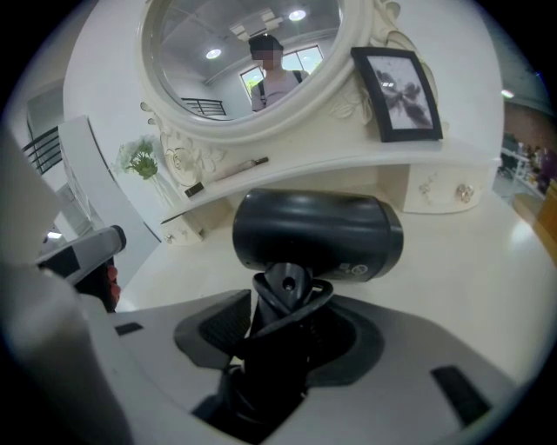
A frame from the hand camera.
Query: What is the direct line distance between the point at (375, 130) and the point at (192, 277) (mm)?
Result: Somewhere around 407 mm.
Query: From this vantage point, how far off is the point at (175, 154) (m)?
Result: Somewhere near 0.271 m.
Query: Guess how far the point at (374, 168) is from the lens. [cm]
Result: 20.5 cm, roughly.
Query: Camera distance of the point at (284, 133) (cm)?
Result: Depth: 21.5 cm.
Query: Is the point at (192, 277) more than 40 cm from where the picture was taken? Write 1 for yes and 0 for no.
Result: 0
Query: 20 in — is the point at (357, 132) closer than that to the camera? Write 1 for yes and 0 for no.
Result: 1
